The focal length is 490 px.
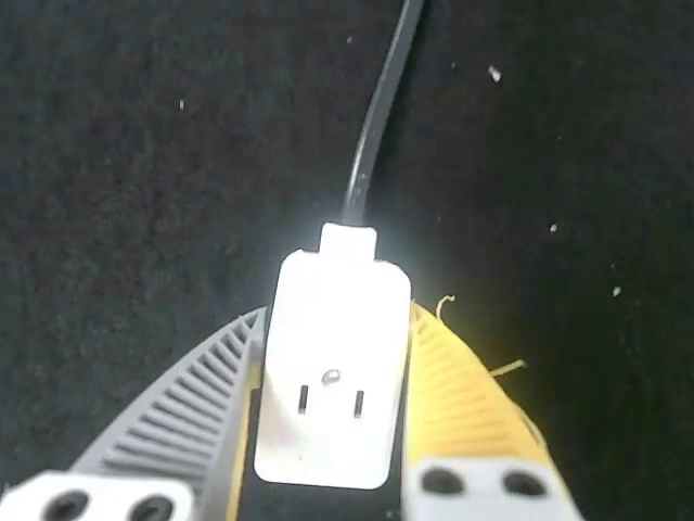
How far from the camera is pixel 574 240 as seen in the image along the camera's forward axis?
0.386 feet

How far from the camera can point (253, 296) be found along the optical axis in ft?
0.379

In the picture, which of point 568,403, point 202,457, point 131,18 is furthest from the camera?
point 568,403

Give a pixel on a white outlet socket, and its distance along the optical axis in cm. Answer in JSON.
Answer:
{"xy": [331, 373], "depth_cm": 10.2}

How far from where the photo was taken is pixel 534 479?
0.238 feet

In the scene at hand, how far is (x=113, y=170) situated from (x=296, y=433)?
0.069m

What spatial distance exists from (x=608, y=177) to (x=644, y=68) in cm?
2.5

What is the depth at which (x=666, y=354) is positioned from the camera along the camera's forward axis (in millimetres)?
124

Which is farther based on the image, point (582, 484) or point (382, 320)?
point (582, 484)

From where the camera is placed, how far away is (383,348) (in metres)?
0.104

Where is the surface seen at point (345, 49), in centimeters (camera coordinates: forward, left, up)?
(10.7, -0.2, 4.4)

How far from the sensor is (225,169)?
4.32 inches

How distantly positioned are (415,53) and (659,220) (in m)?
0.070

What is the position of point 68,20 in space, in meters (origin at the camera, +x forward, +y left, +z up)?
(0.102, 0.055, 0.048)

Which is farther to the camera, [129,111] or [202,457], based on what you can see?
[129,111]

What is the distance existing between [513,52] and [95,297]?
109 millimetres

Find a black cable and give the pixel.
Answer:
(380, 109)

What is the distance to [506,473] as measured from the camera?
0.241 ft

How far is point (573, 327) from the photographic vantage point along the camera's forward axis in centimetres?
12.2
